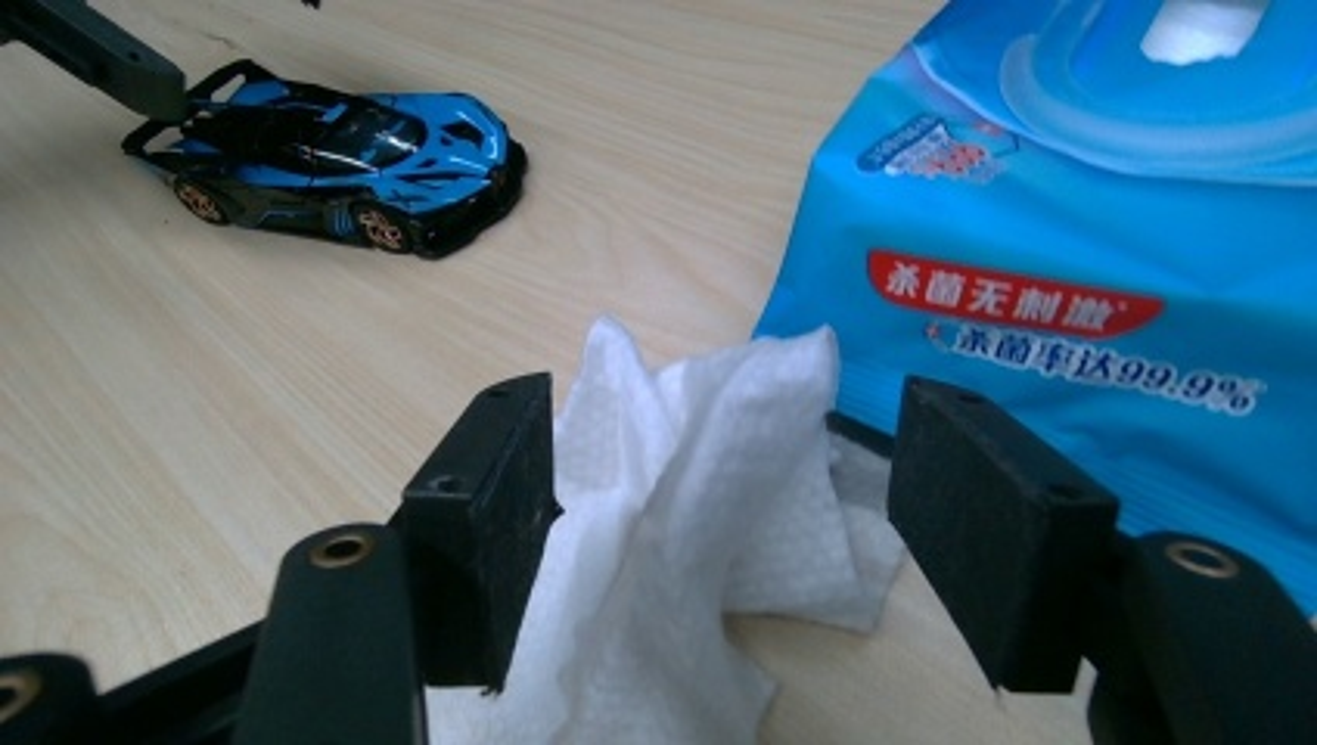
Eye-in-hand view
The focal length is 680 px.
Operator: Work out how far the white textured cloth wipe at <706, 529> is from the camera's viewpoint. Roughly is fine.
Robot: 12 centimeters
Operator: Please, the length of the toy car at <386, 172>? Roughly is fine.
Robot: 16 centimeters
